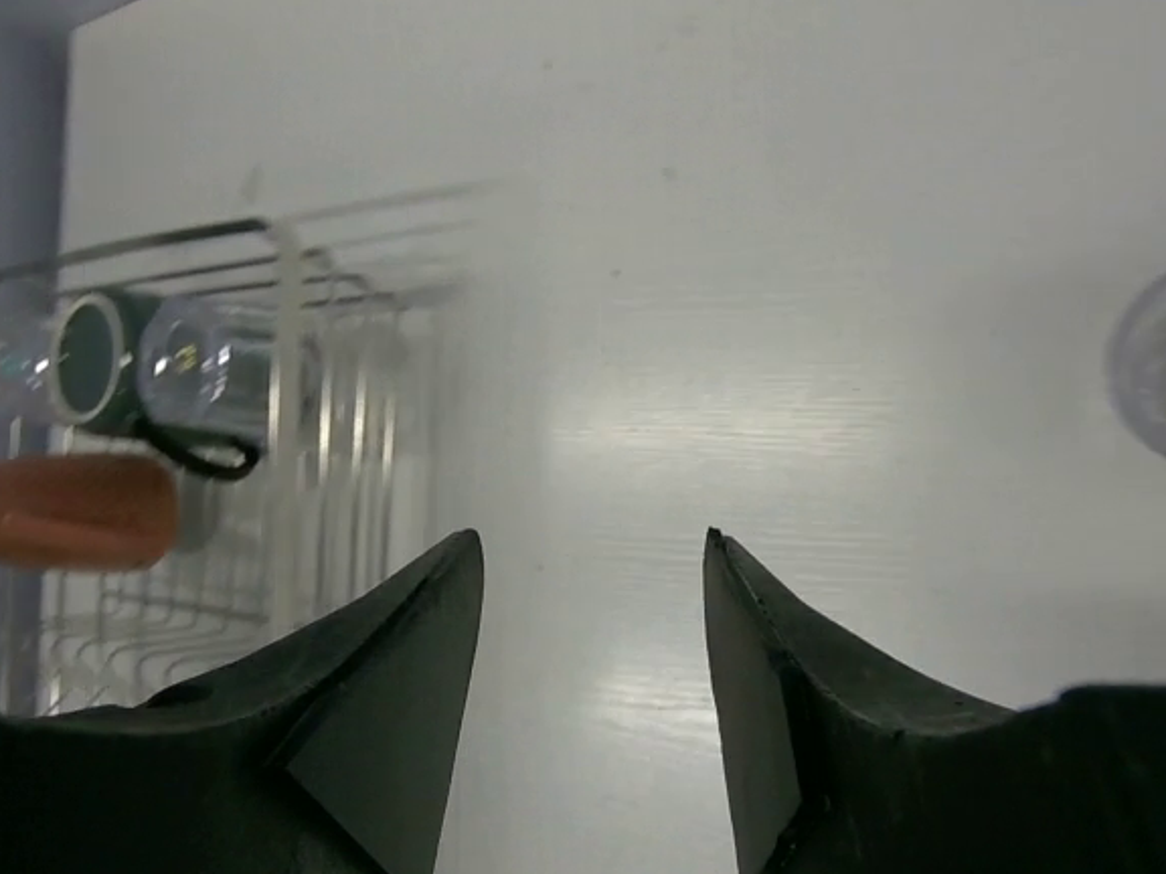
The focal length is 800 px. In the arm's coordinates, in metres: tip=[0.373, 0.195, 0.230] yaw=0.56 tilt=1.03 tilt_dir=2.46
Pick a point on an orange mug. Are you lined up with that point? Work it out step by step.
Orange mug: pixel (31, 510)
Where the gripper would land if lowered straight down: (856, 530)
Offset right in the picture ≈ -0.437 m
Offset up in the picture ≈ 0.007 m
Picture right, in the arm's axes = (cos(yaw), sin(yaw)) = (cos(0.56), sin(0.56)) = (0.847, 0.531)
Picture up, in the arm's axes = (-sin(yaw), cos(yaw)) = (-0.531, 0.847)
Move = offset right × picture right + offset up × picture up = -0.437 × (0.847, 0.531) + 0.007 × (-0.531, 0.847) = (-0.374, -0.226) m
New position = tip + move = (0.373, 0.195) + (-0.374, -0.226) = (-0.001, -0.031) m
Length of the move = √((-0.374)² + (-0.226)²) = 0.437 m
Lined up (within 0.02 m)? 0.437 ≥ 0.02, so no
